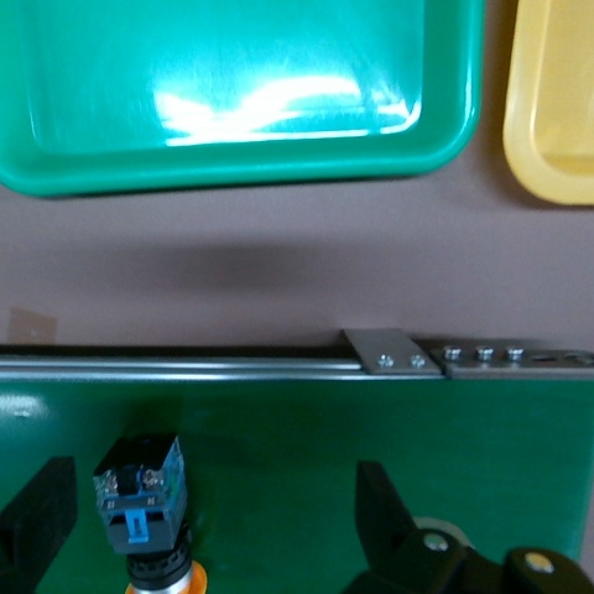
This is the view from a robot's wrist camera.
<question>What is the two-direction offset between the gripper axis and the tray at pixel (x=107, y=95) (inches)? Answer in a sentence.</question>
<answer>The offset is 2.6 inches to the left and 6.2 inches up.</answer>
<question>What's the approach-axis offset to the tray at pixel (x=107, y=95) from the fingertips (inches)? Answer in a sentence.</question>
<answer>I'd say 4.5 inches.</answer>
